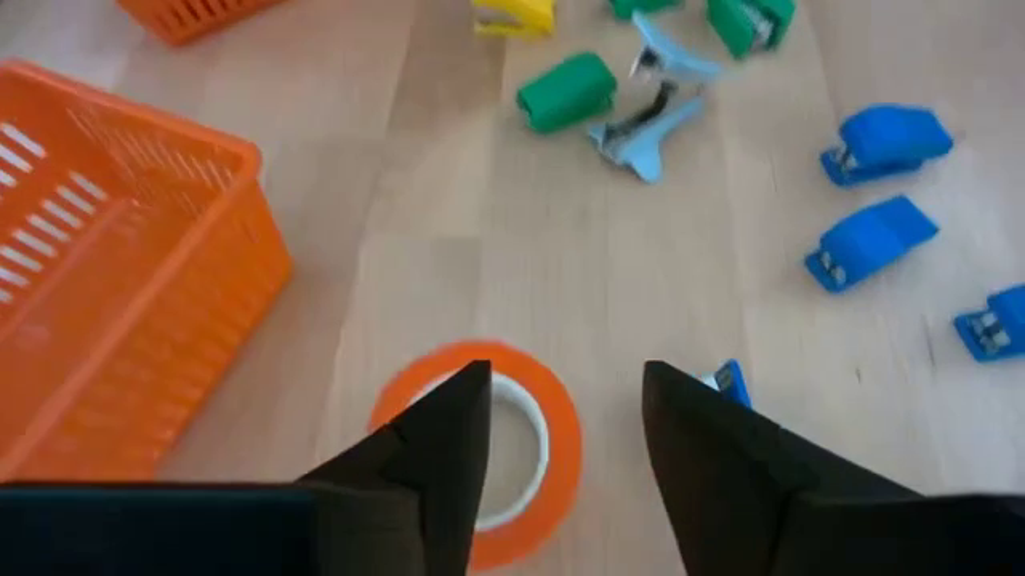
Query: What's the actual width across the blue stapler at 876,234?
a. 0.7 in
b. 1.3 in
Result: a.
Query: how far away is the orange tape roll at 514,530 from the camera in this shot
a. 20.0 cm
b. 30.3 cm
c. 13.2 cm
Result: c.
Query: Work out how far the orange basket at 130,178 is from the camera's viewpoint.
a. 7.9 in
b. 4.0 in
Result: a.
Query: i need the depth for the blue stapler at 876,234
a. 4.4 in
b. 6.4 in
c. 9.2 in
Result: b.
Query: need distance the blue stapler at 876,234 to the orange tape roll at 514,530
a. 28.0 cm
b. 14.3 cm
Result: b.
